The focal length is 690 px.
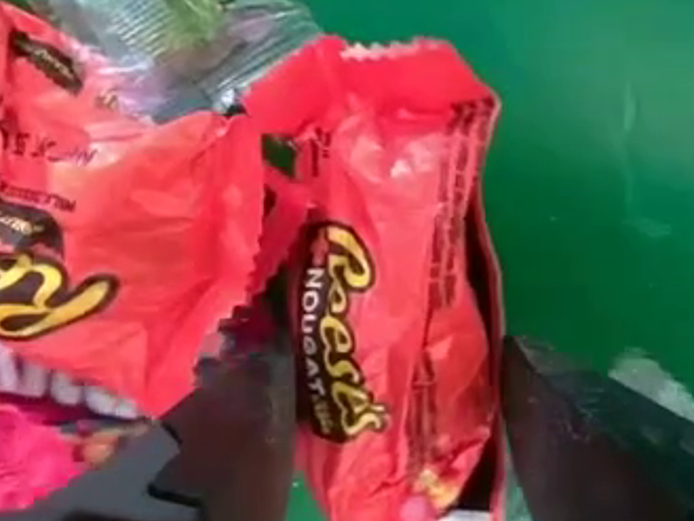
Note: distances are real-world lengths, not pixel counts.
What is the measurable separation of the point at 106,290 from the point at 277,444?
0.104 ft

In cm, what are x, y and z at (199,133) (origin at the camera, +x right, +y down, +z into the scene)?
(-1.9, -1.7, 9.0)

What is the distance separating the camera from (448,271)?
9.0 cm

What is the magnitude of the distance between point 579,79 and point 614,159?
13mm

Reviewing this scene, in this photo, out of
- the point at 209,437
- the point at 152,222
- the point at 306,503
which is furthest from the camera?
the point at 306,503

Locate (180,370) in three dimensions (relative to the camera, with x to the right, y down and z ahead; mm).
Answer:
(-24, 16, 99)

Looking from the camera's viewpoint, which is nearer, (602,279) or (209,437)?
(209,437)

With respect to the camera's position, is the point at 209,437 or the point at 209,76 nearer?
the point at 209,437

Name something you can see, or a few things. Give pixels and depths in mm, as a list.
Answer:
- orange-red wrapped sweet (387,355): 91 mm

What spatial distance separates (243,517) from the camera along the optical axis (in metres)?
0.072

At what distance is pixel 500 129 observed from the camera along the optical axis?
10.5 centimetres

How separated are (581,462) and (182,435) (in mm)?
45

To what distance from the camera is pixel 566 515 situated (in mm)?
83

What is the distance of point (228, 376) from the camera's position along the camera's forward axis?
0.286 ft

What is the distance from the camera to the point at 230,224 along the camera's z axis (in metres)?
0.093

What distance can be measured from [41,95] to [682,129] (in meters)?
0.093

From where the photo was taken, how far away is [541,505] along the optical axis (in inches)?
3.54

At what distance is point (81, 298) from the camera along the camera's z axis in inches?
3.72
